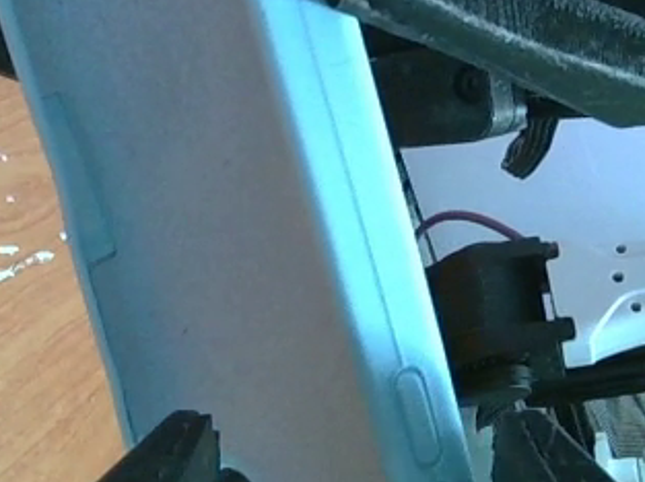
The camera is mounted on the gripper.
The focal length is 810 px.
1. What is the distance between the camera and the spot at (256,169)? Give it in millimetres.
101 millimetres
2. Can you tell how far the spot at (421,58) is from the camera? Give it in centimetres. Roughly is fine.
16 centimetres
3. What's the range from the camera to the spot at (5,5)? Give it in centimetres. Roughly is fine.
12 centimetres
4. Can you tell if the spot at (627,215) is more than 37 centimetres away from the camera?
yes
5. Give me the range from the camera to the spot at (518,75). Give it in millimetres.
102 millimetres
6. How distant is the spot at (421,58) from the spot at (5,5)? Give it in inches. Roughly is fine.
3 inches
